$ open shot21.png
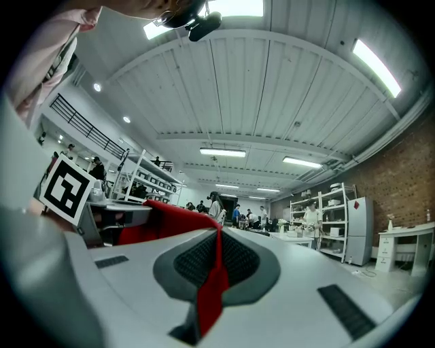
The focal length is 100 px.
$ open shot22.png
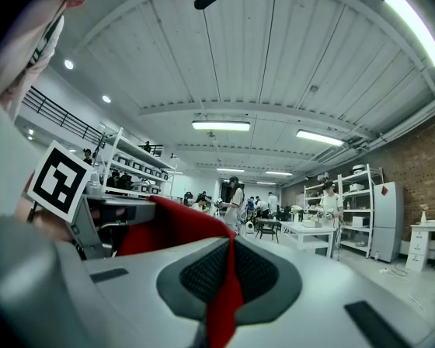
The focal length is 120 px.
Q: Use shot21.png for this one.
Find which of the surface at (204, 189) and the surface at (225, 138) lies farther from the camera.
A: The surface at (204, 189) is further away.
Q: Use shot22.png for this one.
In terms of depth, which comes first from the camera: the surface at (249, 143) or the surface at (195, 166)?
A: The surface at (249, 143) is closer.
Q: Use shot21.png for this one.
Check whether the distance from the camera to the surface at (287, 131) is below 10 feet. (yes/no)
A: yes
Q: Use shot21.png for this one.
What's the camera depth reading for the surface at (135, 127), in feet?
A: Looks like 8.1 feet.
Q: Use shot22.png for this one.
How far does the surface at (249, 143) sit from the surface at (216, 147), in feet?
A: Straight line: 3.5 feet.
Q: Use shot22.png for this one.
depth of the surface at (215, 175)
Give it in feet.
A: The surface at (215, 175) sits about 17.5 feet away.
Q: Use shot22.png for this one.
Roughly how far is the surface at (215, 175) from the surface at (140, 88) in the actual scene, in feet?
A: About 13.7 feet, straight-line.
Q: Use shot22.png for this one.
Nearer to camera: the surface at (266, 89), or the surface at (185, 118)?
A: The nearer one is the surface at (266, 89).
